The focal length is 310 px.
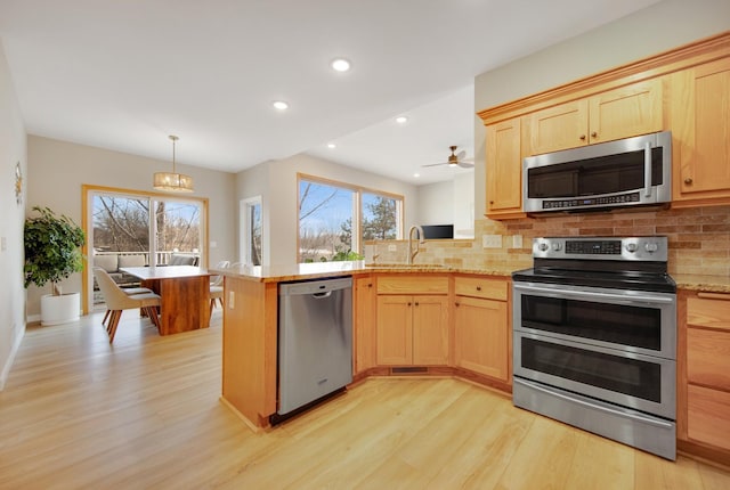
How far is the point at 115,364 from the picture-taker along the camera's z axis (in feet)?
9.15

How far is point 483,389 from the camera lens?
7.58 ft

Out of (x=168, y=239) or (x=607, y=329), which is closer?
(x=607, y=329)

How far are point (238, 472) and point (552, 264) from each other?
7.59 feet

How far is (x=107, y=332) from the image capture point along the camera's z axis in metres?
3.71

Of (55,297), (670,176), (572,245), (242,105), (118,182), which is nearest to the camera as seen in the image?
(670,176)

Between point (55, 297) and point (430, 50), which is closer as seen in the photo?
point (430, 50)

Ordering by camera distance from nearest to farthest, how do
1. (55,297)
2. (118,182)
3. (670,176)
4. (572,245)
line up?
(670,176), (572,245), (55,297), (118,182)

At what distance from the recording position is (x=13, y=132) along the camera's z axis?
299 cm

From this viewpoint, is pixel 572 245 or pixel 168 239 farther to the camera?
pixel 168 239

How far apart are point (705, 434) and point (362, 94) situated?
133 inches

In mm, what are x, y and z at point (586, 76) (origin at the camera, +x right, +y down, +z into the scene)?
(1404, -1065, 1949)

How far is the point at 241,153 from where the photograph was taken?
511 cm

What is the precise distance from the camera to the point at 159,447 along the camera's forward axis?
1654 millimetres

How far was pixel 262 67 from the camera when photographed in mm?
2656

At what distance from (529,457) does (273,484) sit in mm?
1271

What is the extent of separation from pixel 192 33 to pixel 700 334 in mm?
3550

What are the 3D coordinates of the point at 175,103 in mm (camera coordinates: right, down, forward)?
(-2033, -1520, 3297)

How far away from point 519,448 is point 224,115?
4116 mm

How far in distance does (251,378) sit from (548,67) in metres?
3.05

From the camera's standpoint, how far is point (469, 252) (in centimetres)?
270

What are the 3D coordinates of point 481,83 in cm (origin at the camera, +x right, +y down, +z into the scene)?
(103, -142, 270)

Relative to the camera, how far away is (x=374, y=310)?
248cm
